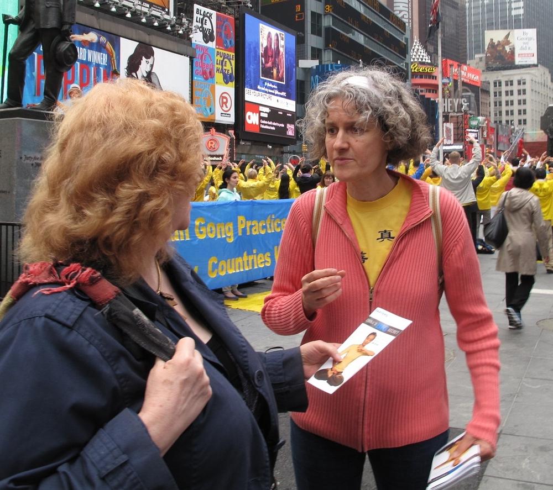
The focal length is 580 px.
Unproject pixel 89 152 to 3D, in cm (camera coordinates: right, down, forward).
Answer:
(-40, -20, 123)

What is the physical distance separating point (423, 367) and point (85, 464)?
4.01ft

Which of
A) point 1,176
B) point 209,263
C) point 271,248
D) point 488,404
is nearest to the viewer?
point 488,404

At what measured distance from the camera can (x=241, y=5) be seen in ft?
142

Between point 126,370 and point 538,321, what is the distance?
7110 mm

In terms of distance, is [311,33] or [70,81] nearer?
[70,81]

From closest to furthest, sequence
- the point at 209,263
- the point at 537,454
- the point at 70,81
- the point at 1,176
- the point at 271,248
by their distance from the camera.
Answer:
1. the point at 537,454
2. the point at 1,176
3. the point at 209,263
4. the point at 271,248
5. the point at 70,81

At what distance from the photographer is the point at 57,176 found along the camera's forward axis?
1.26 metres

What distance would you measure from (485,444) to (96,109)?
4.82 ft

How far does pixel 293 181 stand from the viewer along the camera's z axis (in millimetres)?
13875

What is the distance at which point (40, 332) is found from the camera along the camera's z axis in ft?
3.50

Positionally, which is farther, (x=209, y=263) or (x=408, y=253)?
(x=209, y=263)

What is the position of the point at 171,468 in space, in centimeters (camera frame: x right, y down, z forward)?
(-22, 46, 120)

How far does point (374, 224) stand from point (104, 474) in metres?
1.31

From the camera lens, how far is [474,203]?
1211 cm

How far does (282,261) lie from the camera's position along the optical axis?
2174mm

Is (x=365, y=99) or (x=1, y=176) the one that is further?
(x=1, y=176)

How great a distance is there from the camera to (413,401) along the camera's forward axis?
6.29ft

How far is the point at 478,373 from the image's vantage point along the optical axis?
1925 millimetres

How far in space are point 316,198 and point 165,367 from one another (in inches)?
45.6

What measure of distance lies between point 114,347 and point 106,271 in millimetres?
202

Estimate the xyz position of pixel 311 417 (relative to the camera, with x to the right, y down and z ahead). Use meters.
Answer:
(0.12, 0.61, 2.04)

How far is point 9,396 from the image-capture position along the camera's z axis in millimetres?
1036
